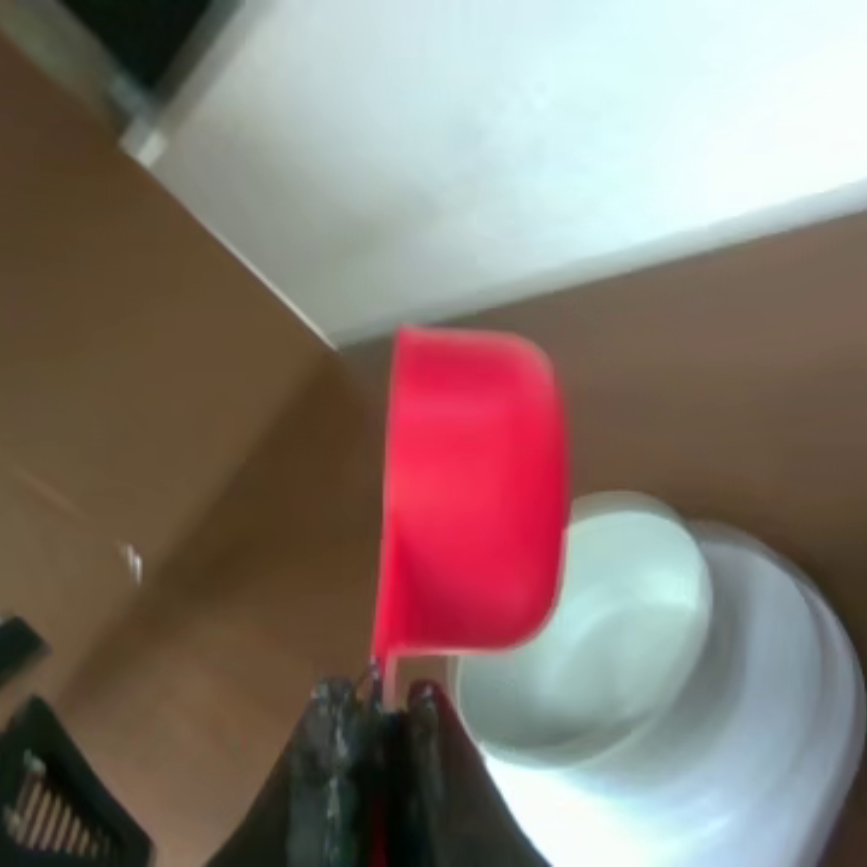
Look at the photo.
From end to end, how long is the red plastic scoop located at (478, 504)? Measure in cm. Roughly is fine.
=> 4 cm
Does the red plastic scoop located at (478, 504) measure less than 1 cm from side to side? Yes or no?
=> No
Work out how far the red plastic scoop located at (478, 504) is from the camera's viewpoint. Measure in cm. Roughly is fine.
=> 10 cm
